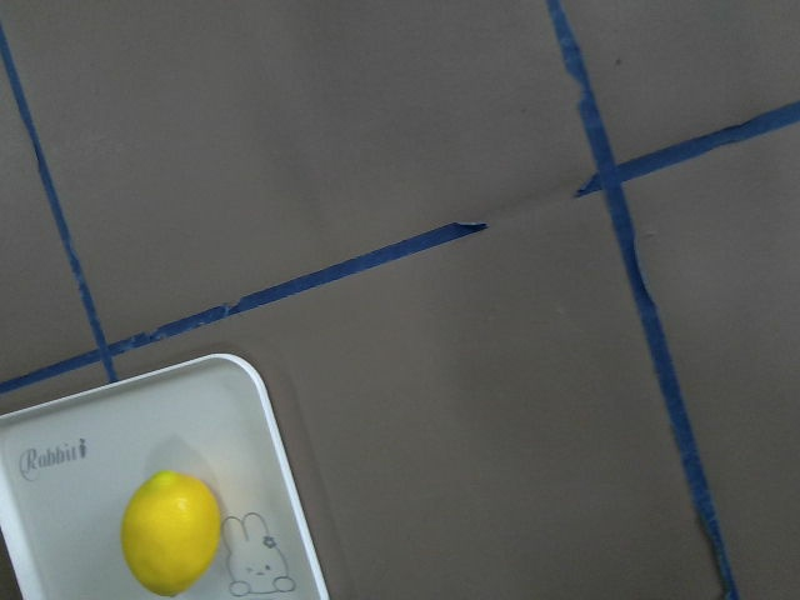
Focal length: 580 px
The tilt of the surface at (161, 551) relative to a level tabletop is 19 deg.
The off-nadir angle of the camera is 21 deg.
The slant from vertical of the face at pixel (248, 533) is 88 deg.
